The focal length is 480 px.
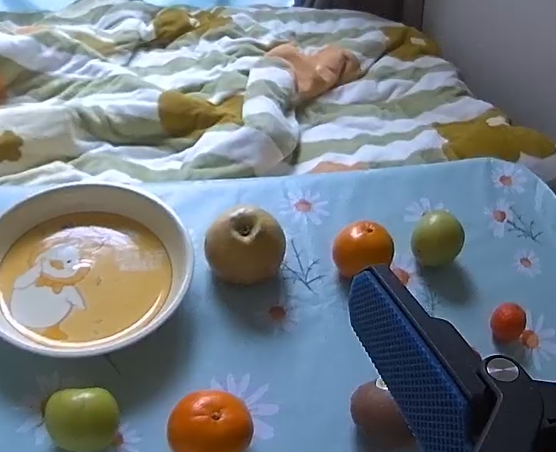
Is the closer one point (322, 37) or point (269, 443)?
point (269, 443)

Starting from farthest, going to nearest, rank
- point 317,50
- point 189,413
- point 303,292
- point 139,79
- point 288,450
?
point 317,50 > point 139,79 > point 303,292 > point 288,450 > point 189,413

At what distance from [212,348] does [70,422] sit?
0.453 feet

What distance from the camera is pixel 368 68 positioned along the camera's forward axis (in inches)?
44.96

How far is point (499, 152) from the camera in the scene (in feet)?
2.57

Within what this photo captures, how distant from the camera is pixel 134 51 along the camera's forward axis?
113.3 cm

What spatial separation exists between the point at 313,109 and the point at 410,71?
1.003 ft

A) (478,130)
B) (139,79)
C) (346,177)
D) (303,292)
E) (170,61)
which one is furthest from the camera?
(170,61)

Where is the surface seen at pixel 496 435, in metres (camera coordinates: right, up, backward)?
(0.037, -0.035, -0.067)

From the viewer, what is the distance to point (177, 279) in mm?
410

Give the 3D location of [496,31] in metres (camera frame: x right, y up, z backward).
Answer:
(0.640, 0.484, -1.170)

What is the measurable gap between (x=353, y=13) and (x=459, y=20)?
35.1 cm

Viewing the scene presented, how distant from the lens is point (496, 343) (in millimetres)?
419

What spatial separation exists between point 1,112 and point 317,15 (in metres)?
0.98

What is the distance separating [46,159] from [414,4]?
51.57 inches

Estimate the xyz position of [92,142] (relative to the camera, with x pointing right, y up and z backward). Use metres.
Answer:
(-0.339, 0.150, -0.829)

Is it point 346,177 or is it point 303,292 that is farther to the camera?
point 346,177

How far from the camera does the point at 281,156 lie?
33.06 inches

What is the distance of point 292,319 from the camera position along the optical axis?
1.380 ft

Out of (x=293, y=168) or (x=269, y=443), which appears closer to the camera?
(x=269, y=443)

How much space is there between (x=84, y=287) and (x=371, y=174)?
1.151ft

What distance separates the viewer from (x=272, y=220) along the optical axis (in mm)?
426

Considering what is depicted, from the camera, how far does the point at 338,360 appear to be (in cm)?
39.7
